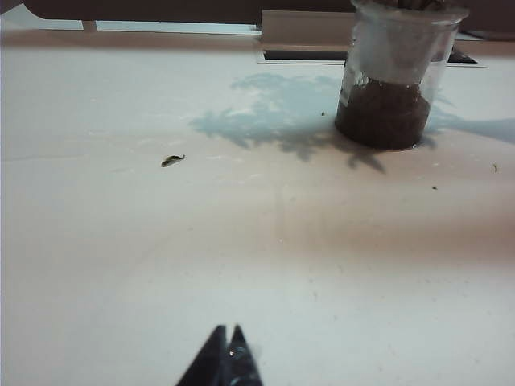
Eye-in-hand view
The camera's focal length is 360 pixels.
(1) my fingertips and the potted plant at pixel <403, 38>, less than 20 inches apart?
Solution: yes
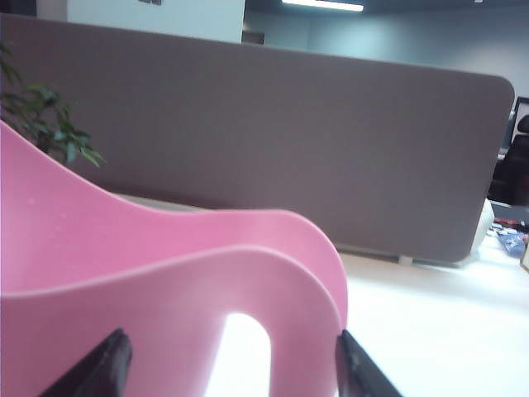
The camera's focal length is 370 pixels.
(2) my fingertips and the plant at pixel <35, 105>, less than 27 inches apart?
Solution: yes
